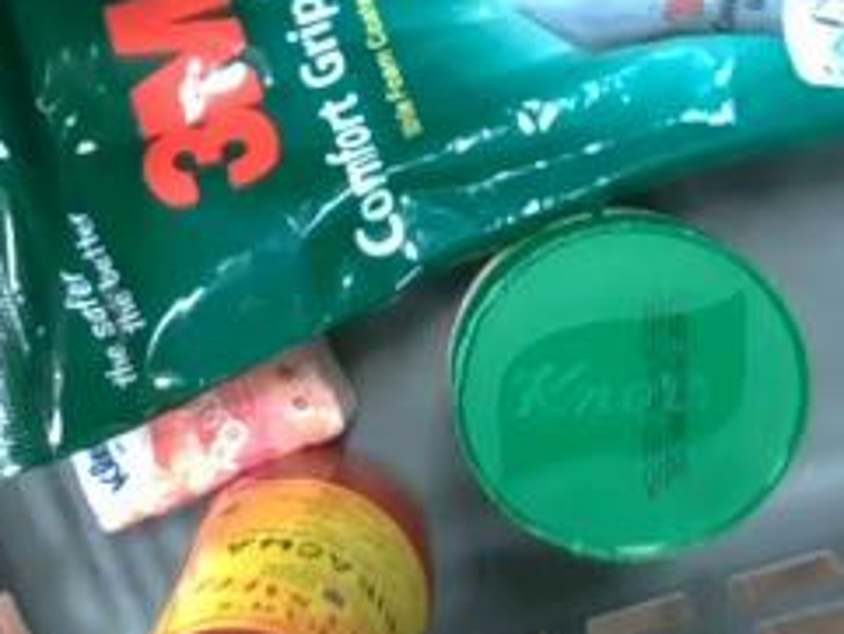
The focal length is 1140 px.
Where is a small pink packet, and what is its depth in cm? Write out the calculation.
Location: (201, 446)
Edge pixels: (88, 505), (346, 378)
Size in pixels = sqrt((346 - 88)^2 + (505 - 378)^2) = 288 px
Physical size: about 7.7 cm
Distance = focal length * physical size / size in pixels = 1140 * 7.7 / 288 = 30.5 cm
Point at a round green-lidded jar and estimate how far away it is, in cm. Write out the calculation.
Location: (628, 390)
Edge pixels: (453, 387), (807, 387)
Size in pixels = 807 - 453 = 354 px
Physical size: about 6.5 cm
Distance = focal length * physical size / size in pixels = 1140 * 6.5 / 354 = 20.9 cm
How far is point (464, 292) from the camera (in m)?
0.300
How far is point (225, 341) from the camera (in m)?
0.245
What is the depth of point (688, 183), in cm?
28.5
